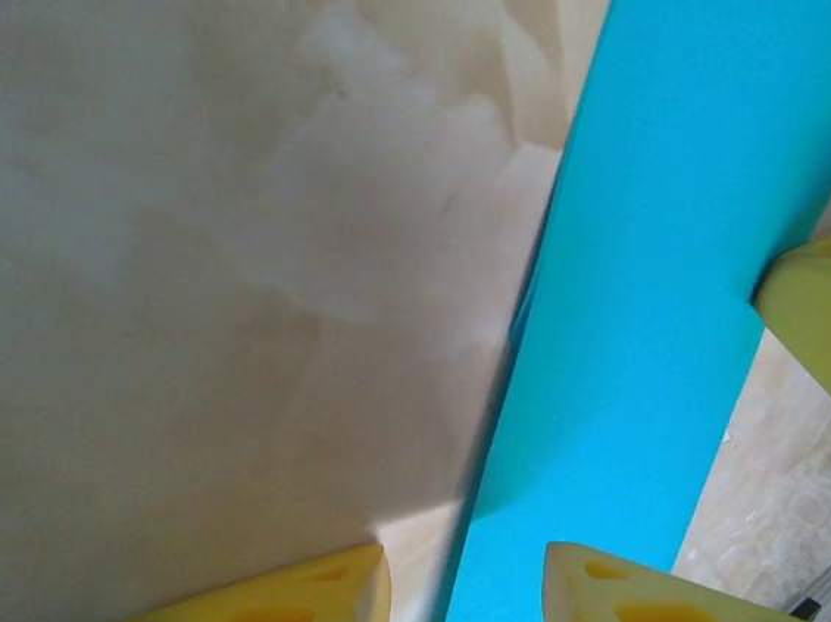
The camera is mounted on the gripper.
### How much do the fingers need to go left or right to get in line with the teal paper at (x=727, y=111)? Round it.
Probably 2 inches right.

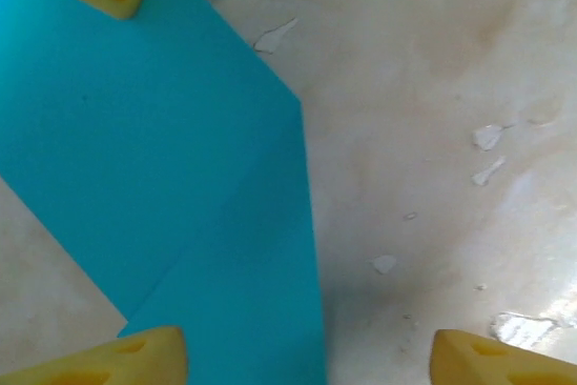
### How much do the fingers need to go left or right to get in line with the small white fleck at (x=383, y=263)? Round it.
Probably 1 inch right.

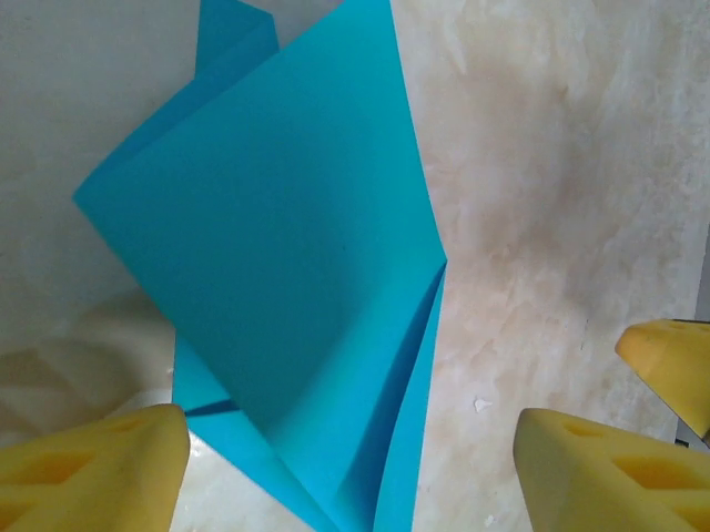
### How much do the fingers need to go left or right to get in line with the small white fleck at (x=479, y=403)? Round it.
Probably 2 inches right.

